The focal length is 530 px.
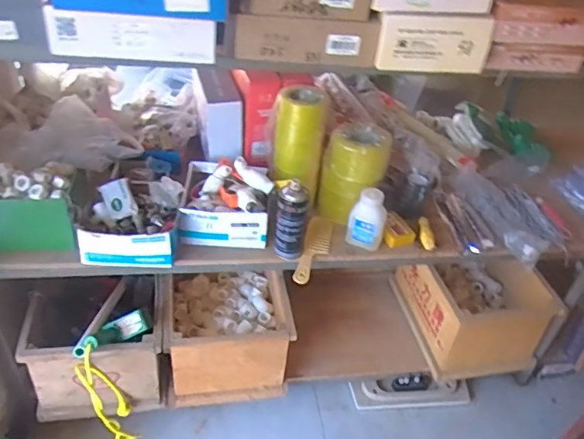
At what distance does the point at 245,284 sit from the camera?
63.93 inches

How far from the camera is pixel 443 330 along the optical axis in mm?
1522

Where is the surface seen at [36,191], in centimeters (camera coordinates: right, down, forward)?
(-51.4, -5.5, 105.5)

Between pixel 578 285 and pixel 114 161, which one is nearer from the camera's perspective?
pixel 114 161

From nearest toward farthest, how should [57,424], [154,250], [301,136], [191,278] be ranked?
[154,250]
[301,136]
[57,424]
[191,278]

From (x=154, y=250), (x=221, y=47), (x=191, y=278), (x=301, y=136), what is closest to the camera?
(x=221, y=47)

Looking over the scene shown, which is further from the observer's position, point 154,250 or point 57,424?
point 57,424

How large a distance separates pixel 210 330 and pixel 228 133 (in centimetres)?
52.8

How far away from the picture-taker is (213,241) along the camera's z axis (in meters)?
1.183

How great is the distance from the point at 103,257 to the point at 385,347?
982 millimetres

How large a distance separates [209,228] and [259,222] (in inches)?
4.35

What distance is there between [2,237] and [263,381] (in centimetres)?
74.1

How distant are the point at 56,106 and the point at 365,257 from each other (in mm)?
780

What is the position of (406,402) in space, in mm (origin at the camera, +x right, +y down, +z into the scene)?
(346, 552, 1590)

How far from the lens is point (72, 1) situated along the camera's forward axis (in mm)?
760

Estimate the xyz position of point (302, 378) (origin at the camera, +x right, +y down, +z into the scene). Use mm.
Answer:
(30, 449, 1488)

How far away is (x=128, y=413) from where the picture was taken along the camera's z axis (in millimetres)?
1352

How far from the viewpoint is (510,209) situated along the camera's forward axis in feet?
4.574

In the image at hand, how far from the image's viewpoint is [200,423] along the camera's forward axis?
144.2cm

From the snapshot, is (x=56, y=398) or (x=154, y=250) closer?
(x=154, y=250)

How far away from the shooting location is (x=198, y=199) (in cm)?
120.8

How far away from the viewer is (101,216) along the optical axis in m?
1.128

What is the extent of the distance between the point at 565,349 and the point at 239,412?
3.449 feet
